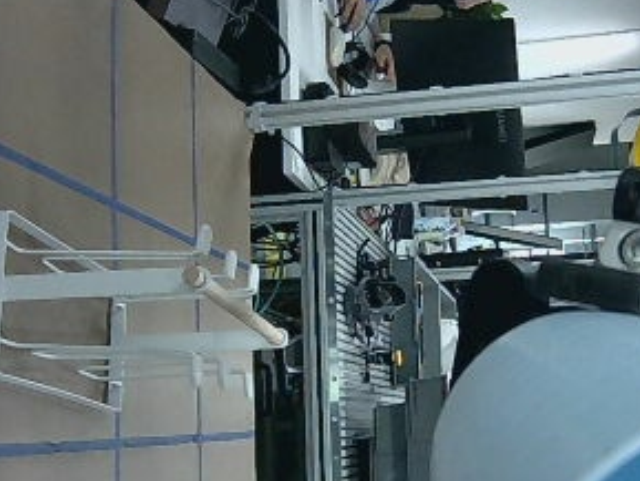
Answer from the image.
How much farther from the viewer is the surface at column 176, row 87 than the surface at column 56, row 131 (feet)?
The surface at column 176, row 87 sits 1.0 feet further back.

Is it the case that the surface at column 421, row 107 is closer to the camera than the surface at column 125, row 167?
nope

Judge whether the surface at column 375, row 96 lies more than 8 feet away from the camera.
nope

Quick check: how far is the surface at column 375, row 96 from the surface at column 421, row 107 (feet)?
About 0.2 feet apart.

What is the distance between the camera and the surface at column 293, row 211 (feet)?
7.1 feet, roughly.

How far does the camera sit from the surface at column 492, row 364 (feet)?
Roughly 0.7 feet.

